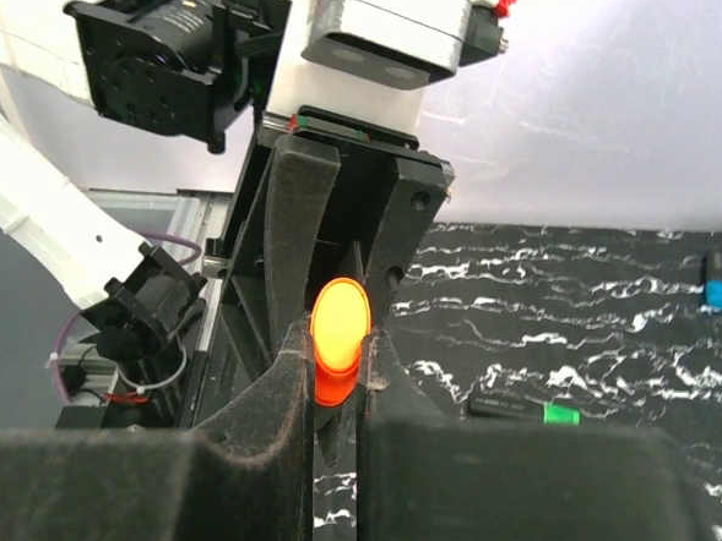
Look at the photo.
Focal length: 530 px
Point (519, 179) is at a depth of 746 mm.
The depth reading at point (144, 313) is 434 mm.
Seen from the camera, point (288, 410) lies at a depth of 86 mm.
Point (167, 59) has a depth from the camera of 250 mm.
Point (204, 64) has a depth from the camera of 258 mm.
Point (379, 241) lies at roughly 195 mm from the camera.
